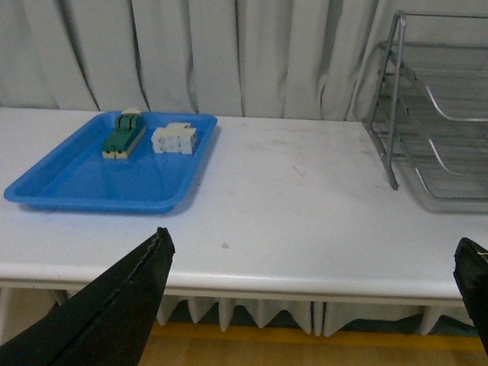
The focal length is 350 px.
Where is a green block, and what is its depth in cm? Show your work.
Position in the image: (124, 134)
Edge pixels: (114, 130), (137, 143)
Size in pixels = √((137 - 114)² + (143 - 130)²) = 26 px
True size ≈ 4.9 cm
Depth = focal length × true size / size in pixels = 350 × 4.9 / 26 = 66.0 cm
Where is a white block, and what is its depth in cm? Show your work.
Position in the image: (175, 137)
Edge pixels: (151, 138), (198, 138)
Size in pixels = 198 - 151 = 47 px
True size ≈ 8.4 cm
Depth = focal length × true size / size in pixels = 350 × 8.4 / 47 = 62.6 cm
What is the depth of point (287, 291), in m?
0.408
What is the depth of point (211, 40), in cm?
69.8
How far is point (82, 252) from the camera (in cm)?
44.1
